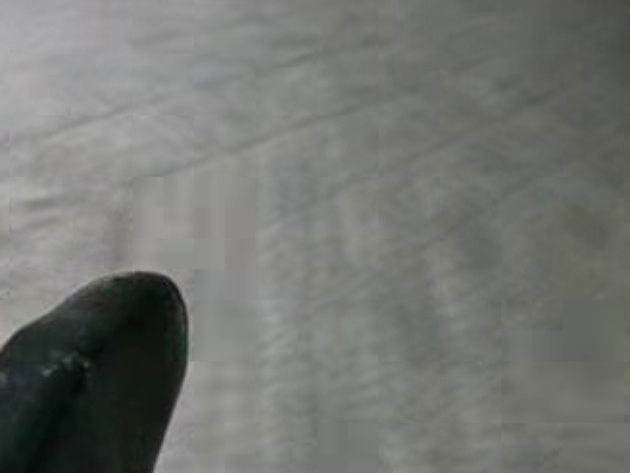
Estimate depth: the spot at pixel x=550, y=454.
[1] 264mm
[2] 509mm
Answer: 2
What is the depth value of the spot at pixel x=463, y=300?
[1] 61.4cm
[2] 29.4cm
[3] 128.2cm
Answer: 1
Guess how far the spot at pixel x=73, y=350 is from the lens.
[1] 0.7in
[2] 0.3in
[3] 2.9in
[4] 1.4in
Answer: 3
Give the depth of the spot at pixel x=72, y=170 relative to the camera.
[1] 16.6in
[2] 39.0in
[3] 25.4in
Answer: 3
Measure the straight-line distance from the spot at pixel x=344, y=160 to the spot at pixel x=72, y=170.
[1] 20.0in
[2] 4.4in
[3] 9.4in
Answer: 3
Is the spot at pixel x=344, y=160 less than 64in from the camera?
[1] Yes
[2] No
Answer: 1
